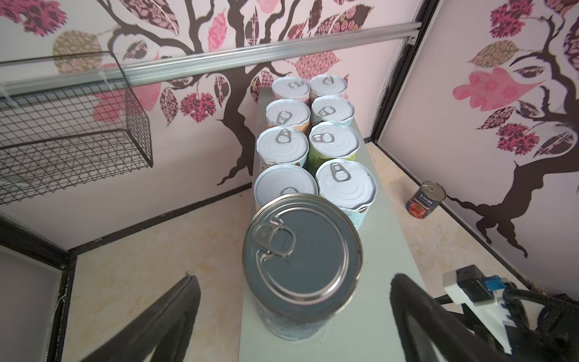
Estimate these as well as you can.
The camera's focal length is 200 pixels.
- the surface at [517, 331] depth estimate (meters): 0.261
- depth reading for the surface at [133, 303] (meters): 0.505
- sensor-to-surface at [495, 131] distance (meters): 0.590
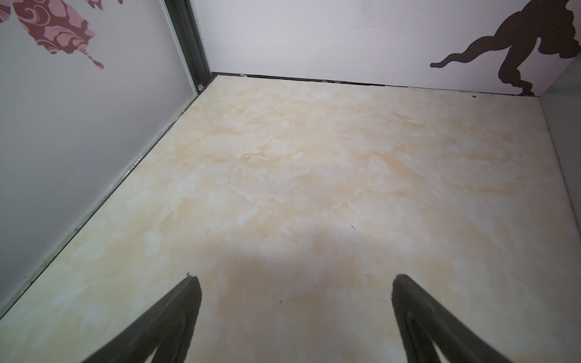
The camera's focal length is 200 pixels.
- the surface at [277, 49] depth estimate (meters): 0.398
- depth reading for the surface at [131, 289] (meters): 0.163
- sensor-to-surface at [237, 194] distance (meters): 0.222
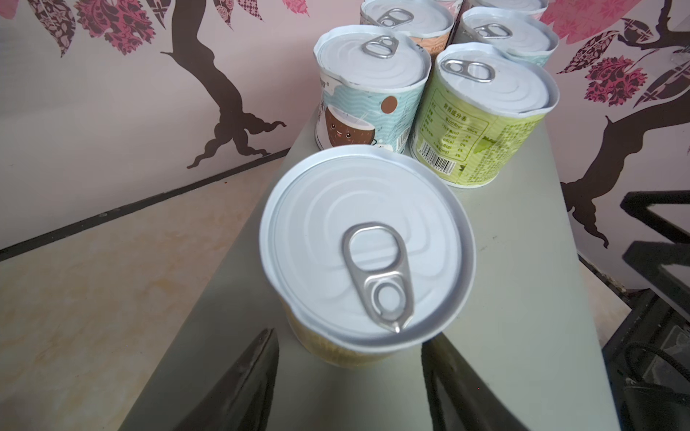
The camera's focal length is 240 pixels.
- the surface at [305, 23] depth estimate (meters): 0.499
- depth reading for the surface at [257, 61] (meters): 0.503
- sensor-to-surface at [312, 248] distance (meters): 0.079
